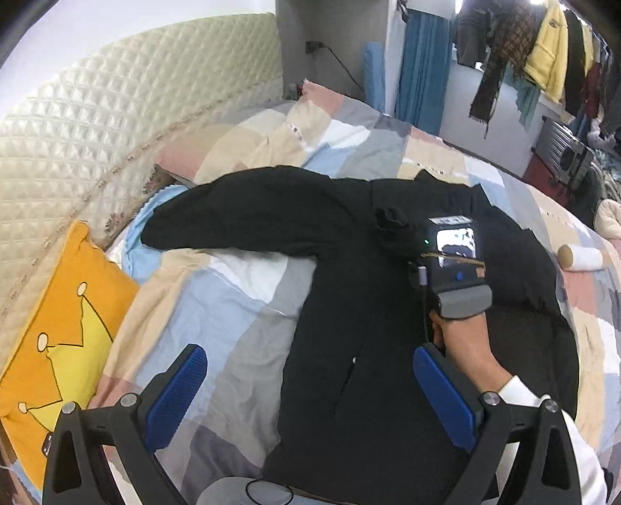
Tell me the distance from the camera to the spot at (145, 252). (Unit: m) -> Approx. 0.497 m.
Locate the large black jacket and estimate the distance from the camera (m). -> (355, 314), 0.357 m
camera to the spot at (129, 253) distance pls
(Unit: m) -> Approx. 0.491 m.
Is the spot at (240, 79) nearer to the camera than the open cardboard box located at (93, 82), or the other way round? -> I don't see the open cardboard box anywhere in the frame.
